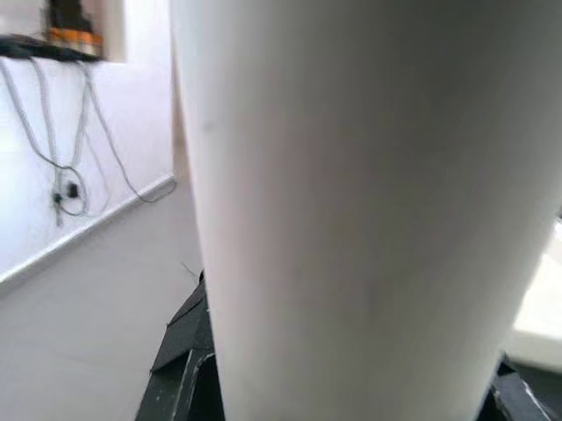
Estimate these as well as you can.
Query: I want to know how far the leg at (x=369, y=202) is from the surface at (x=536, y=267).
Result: Looks like 36 mm.
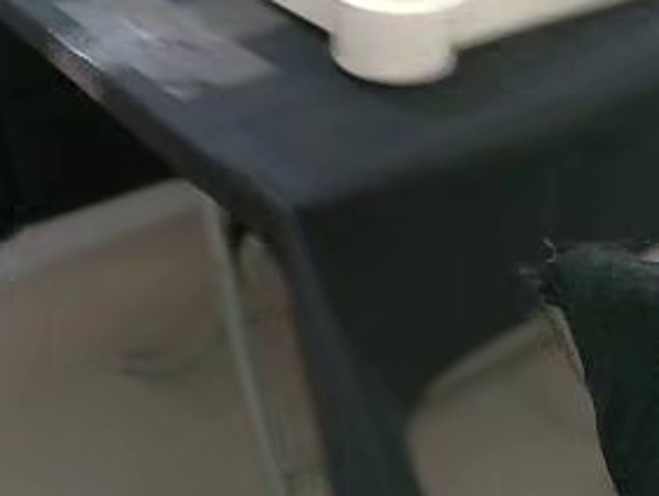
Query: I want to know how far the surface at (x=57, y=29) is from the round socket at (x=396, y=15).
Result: Looks like 193 mm.
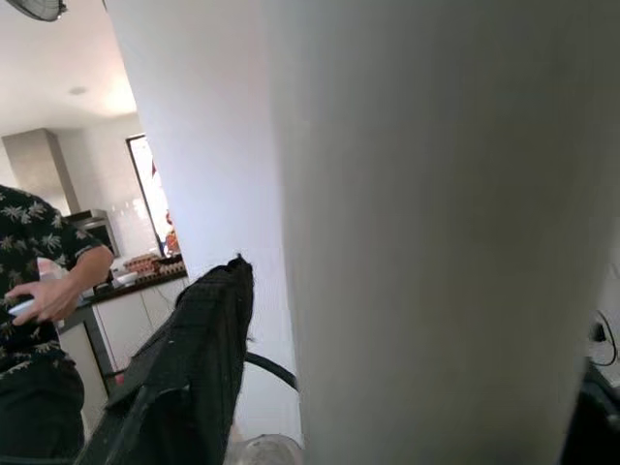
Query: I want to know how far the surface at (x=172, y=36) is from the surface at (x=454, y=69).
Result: Looks like 930 mm.
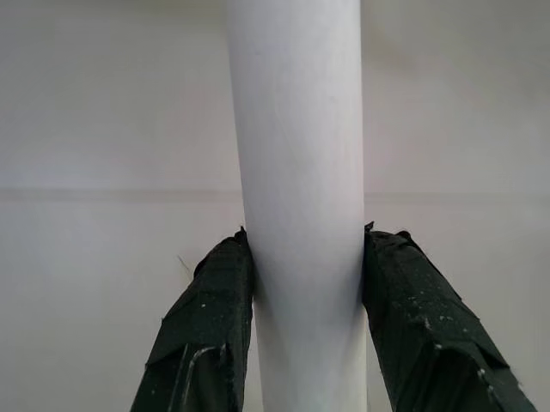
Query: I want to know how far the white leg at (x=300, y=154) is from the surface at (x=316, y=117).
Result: Looks like 9 mm.
